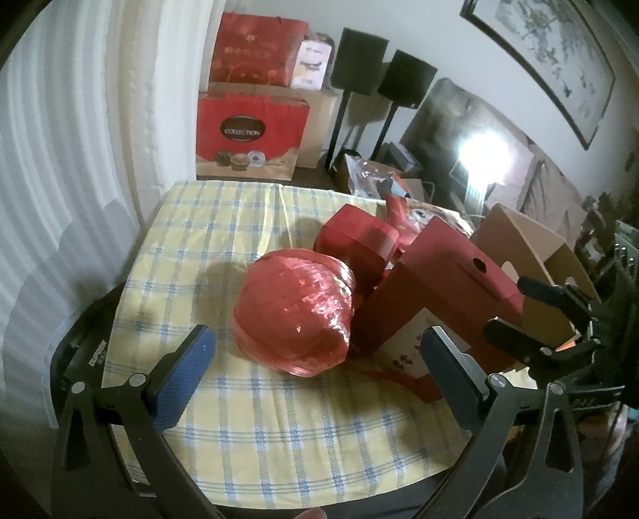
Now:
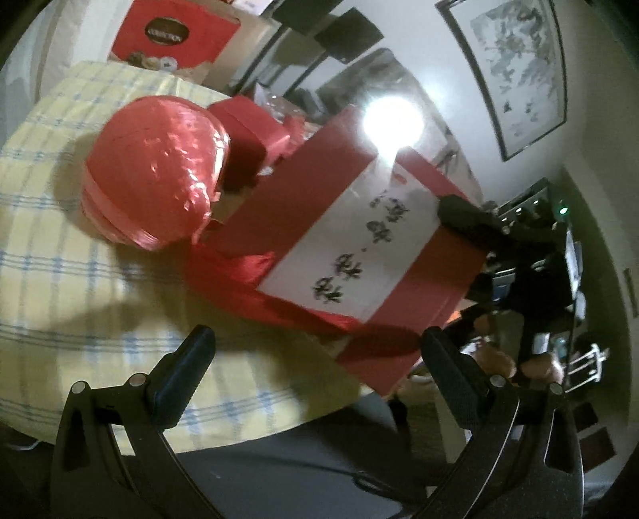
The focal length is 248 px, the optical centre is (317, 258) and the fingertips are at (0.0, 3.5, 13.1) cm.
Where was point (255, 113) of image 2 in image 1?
[364, 225]
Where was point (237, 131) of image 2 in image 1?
[354, 249]
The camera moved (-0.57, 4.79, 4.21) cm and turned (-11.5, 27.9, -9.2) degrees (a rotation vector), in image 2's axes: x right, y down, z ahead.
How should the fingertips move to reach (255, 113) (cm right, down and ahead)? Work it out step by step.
Match in image 1: (364, 225)
Lens distortion: too large to triangulate
Depth ≈ 20.9 cm
Right of the camera ≈ -6.1 cm
Down from the camera ≈ -14.2 cm
From the fingertips = (right, down, depth) - fingertips = (-6.1, -14.2, 20.9) - (0.0, 3.5, 13.1) = (-6.1, -17.7, 7.8) cm
Between the fingers? no
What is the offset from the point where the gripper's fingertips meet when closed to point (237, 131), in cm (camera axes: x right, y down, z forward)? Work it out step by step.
Match in image 1: (354, 249)
Lens distortion: too large to triangulate
Depth ≈ 18.3 cm
Right of the camera ≈ -6.8 cm
Down from the camera ≈ -10.7 cm
From the fingertips = (right, down, depth) - fingertips = (-6.8, -10.7, 18.3) - (0.0, 3.5, 13.1) = (-6.8, -14.2, 5.2) cm
Between the fingers? no
